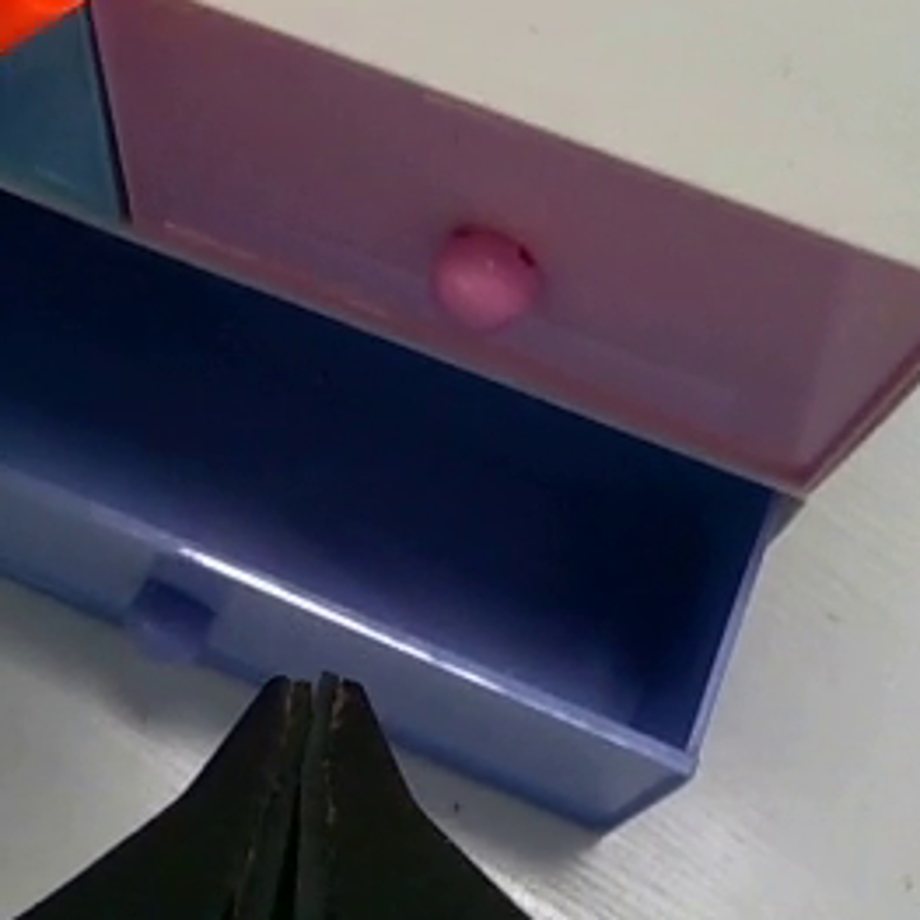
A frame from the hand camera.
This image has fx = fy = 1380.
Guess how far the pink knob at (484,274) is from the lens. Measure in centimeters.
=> 24.1 cm.
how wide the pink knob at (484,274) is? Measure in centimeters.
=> 1.9 cm.
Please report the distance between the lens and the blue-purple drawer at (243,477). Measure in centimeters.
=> 35.7 cm.
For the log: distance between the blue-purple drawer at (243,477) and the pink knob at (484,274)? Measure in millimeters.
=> 131 mm.
